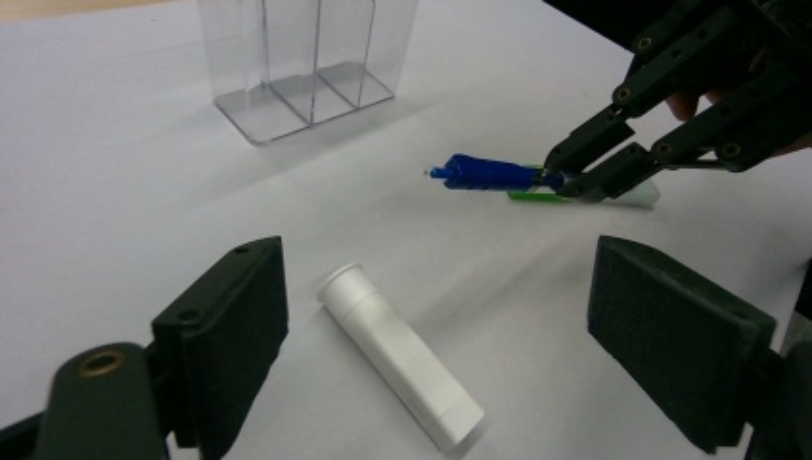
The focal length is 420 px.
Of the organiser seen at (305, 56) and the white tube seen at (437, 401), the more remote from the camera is the organiser.
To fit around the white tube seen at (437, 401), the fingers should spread 2.2 cm.
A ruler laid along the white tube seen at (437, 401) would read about 8.7 cm.
